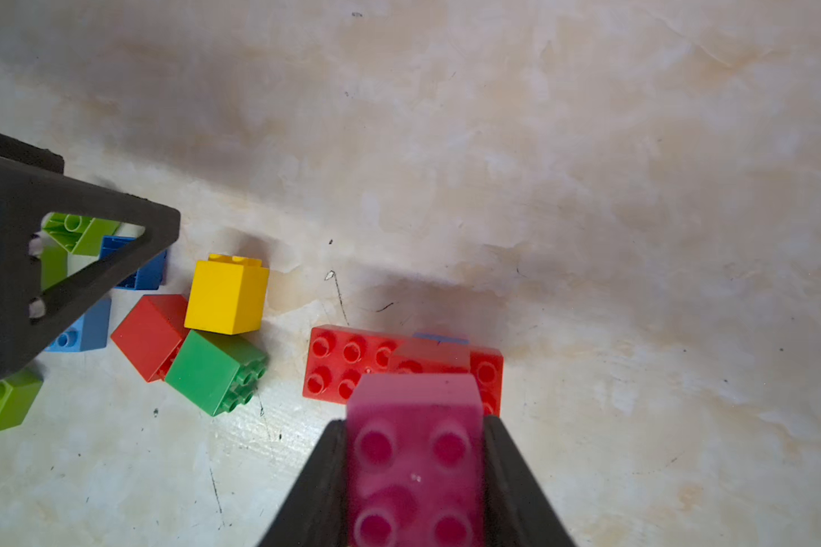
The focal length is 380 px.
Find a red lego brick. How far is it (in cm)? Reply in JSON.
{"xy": [149, 335], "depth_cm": 23.0}
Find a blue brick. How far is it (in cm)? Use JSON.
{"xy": [153, 277], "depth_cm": 25.6}
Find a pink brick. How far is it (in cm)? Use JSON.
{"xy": [413, 415], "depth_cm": 8.6}
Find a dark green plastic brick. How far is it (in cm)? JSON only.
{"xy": [217, 369], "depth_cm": 22.1}
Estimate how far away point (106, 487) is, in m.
0.251
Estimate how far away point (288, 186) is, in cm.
26.9
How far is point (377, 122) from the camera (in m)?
0.268
